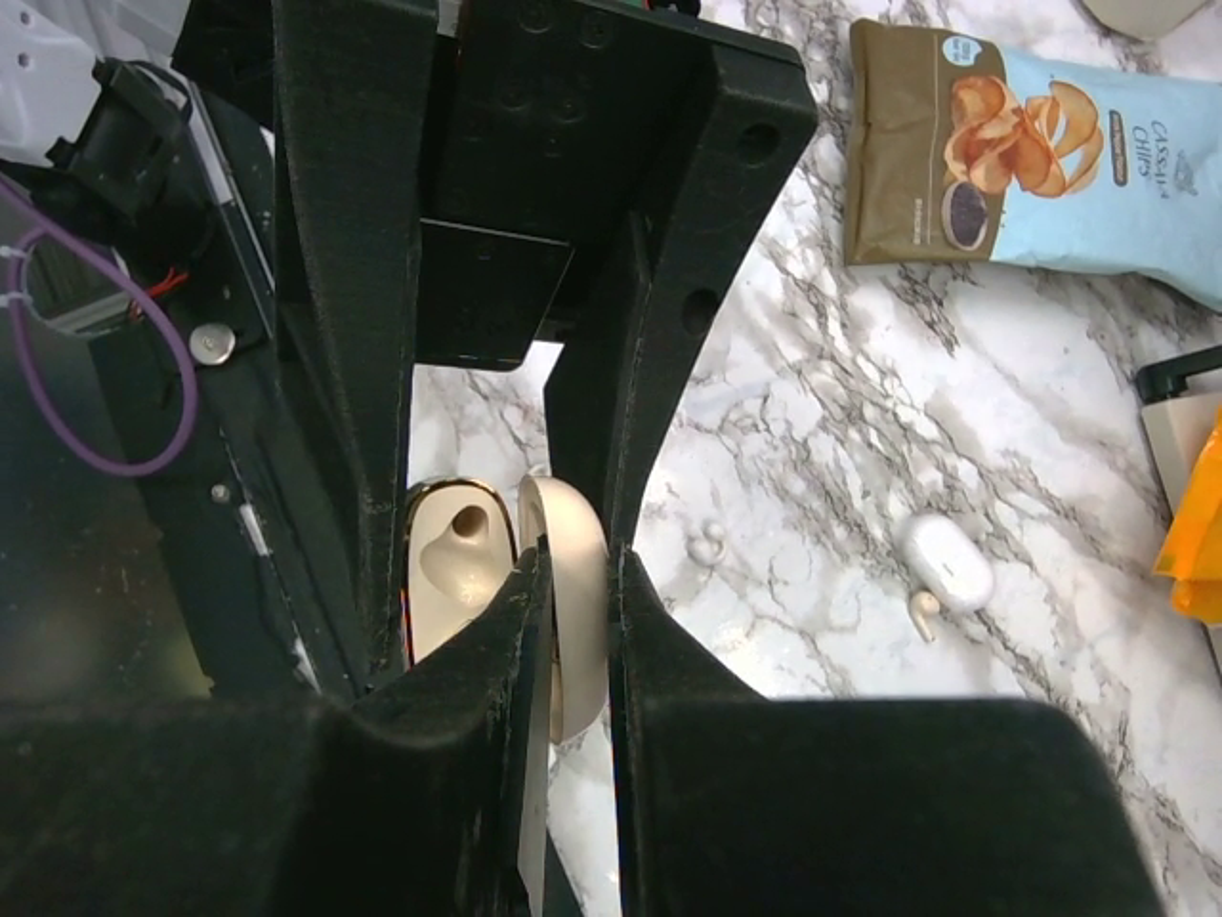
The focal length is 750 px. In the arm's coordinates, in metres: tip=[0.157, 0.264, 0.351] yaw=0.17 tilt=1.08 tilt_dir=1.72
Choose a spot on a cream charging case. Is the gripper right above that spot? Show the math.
Cream charging case: at (554, 511)
Where the gripper would land: (585, 561)
Offset right in the image ~ -0.005 m
Offset up in the image ~ 0.010 m
Image right, in the arm's axes = (cos(yaw), sin(yaw)) = (cos(0.17), sin(0.17)) = (0.986, 0.169)
Image up, in the arm's axes = (-sin(yaw), cos(yaw)) = (-0.169, 0.986)
Move = offset right * image right + offset up * image up = -0.005 * (0.986, 0.169) + 0.010 * (-0.169, 0.986) = (-0.007, 0.009) m
New position = tip + move = (0.157, 0.264) + (-0.007, 0.009) = (0.150, 0.273) m
Length of the move = sqrt((-0.007)**2 + 0.009**2) = 0.011 m
Lined up (within 0.02 m)? 0.011 < 0.02, so yes
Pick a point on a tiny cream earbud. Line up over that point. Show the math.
Tiny cream earbud: at (923, 606)
Where the gripper would land: (585, 561)
Offset right in the image ~ 0.214 m
Offset up in the image ~ -0.005 m
Image right, in the arm's axes = (cos(yaw), sin(yaw)) = (cos(0.17), sin(0.17)) = (0.986, 0.169)
Image up, in the arm's axes = (-sin(yaw), cos(yaw)) = (-0.169, 0.986)
Move = offset right * image right + offset up * image up = 0.214 * (0.986, 0.169) + (-0.005) * (-0.169, 0.986) = (0.212, 0.031) m
New position = tip + move = (0.157, 0.264) + (0.212, 0.031) = (0.369, 0.295) m
Length of the move = sqrt(0.212**2 + 0.031**2) = 0.214 m
Lined up before the move (within 0.02 m)? 0.214 >= 0.02, so no
